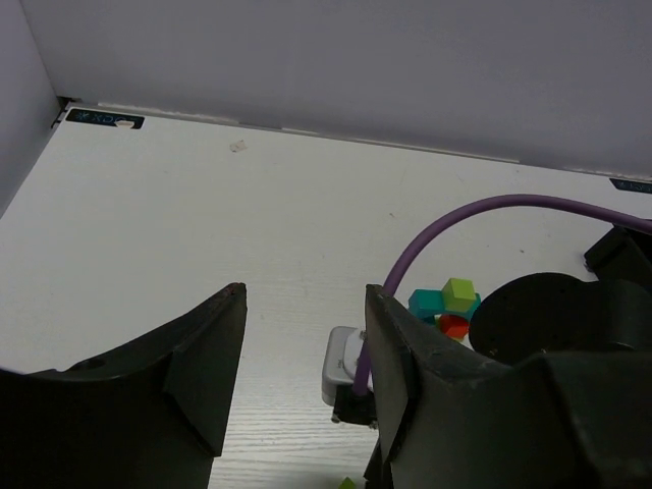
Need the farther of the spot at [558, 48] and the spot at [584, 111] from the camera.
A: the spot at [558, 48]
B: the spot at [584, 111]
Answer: B
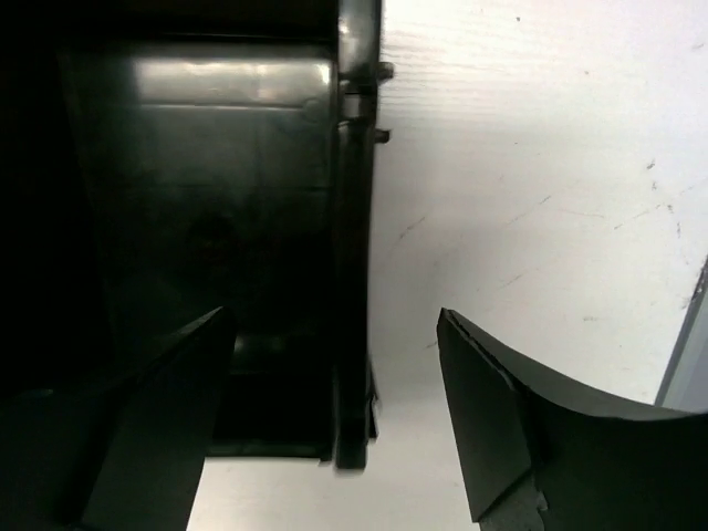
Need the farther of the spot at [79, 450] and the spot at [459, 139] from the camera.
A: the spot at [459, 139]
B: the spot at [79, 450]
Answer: A
